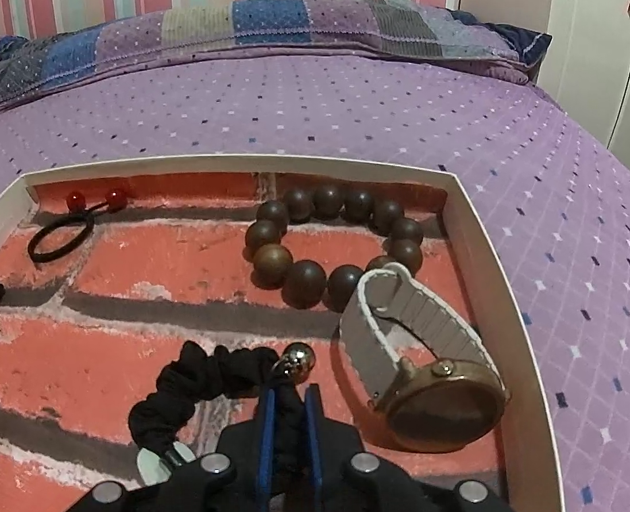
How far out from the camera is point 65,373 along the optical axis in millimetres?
127

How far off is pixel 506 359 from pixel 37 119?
2.384 ft

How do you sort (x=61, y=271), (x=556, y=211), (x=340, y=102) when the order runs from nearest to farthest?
(x=61, y=271)
(x=556, y=211)
(x=340, y=102)

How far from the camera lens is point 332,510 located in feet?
0.190

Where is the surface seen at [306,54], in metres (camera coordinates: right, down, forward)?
(-0.010, -0.444, 0.686)

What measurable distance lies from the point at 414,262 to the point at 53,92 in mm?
889

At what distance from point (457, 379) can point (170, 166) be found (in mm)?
207

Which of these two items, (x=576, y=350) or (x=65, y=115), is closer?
(x=576, y=350)

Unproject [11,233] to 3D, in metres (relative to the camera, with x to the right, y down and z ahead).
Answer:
(-0.235, -0.027, 0.202)

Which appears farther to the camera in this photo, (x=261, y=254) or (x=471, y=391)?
(x=261, y=254)

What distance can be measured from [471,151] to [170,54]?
65.8 centimetres

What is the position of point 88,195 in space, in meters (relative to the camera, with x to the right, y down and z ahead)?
(-0.167, -0.051, 0.224)

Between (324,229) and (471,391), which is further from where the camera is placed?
(324,229)

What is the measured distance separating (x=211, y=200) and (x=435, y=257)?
14.7 cm

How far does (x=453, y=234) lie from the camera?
0.674ft

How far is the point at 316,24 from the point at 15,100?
0.756m

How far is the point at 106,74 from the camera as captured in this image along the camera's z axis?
623 millimetres

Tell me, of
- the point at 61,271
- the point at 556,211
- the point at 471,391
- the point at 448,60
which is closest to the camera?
the point at 471,391

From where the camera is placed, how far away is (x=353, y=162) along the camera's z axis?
21.3 centimetres

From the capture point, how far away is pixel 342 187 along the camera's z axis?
21.7cm

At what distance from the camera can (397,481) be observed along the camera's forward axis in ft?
0.205

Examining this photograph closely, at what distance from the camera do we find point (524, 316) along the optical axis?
6.73 inches

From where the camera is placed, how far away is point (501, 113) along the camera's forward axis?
1.570 feet
